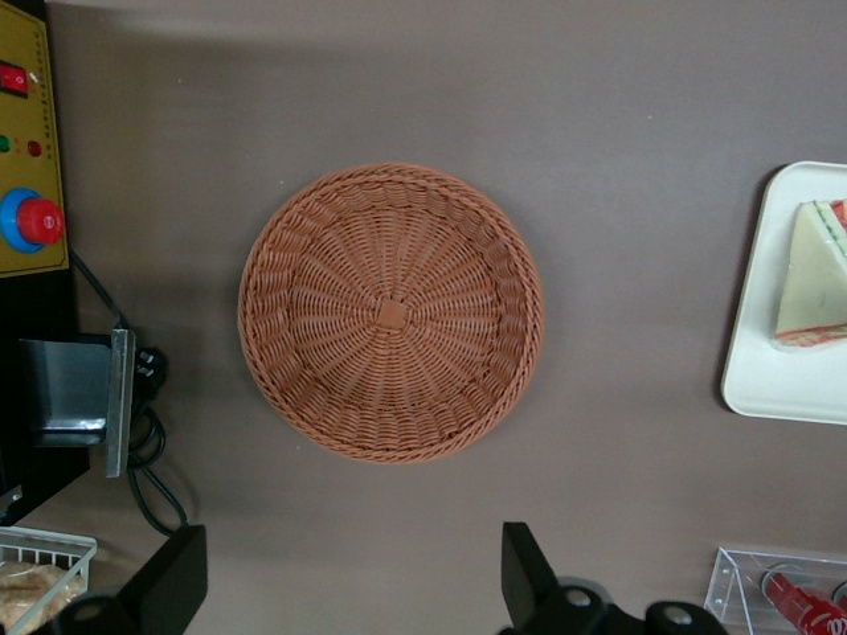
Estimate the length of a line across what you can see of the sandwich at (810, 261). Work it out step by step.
True span ≈ 14.8 cm
Edge pixels: (810, 201), (810, 347)
Apparent span = 347 − 201 = 146 px
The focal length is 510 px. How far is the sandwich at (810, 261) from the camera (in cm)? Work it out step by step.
Distance from the camera = focal length × true span ÷ apparent span = 510 × 14.8 ÷ 146 = 51.7 cm
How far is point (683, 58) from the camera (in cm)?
49.4
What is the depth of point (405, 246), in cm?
51.8
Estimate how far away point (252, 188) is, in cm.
52.5
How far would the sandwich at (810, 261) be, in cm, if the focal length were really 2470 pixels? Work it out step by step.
Distance from the camera = focal length × true span ÷ apparent span = 2470 × 14.8 ÷ 146 = 250.4 cm
